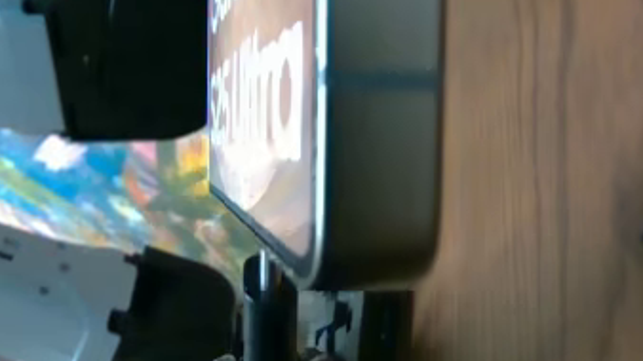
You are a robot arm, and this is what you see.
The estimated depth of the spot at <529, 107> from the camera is 0.375 m.
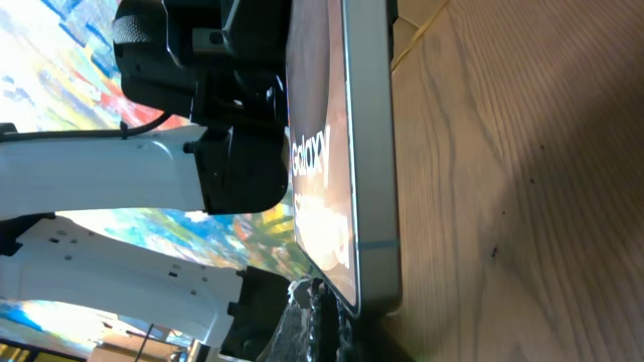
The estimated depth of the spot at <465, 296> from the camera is 0.285 m.
